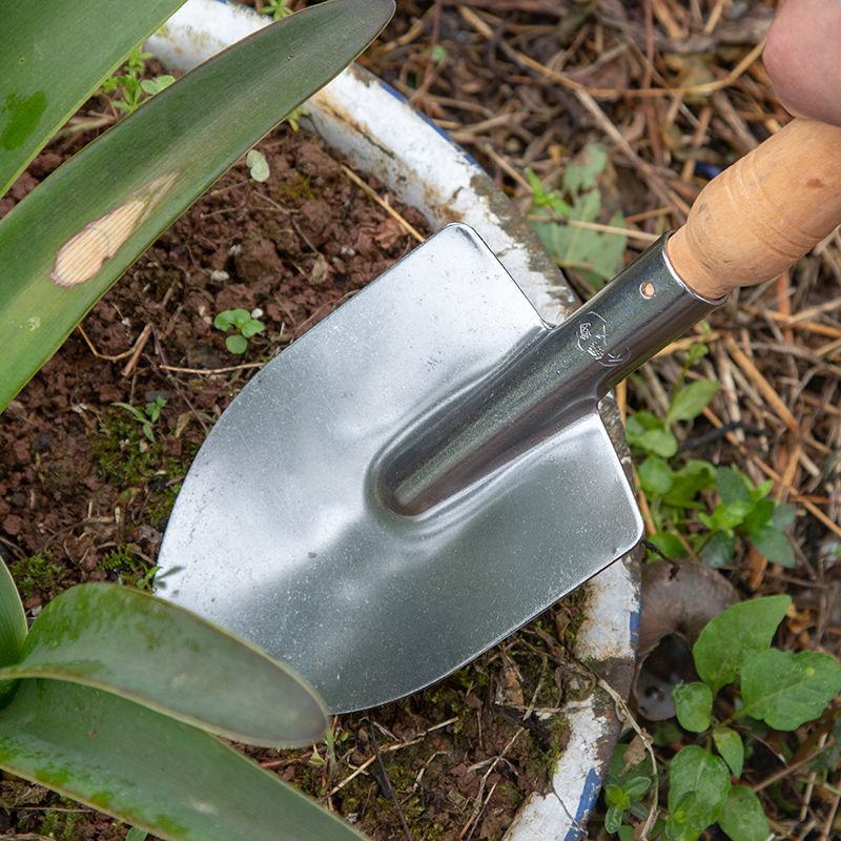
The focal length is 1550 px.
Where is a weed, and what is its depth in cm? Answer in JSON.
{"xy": [699, 480], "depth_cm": 62.8}
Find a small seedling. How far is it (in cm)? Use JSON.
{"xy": [578, 208], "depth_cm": 66.7}
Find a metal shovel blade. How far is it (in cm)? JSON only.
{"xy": [332, 515], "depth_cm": 49.6}
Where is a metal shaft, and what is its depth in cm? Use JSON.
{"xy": [539, 386], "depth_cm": 47.6}
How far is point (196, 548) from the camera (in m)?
0.487
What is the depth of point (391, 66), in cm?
68.1
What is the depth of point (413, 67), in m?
0.684
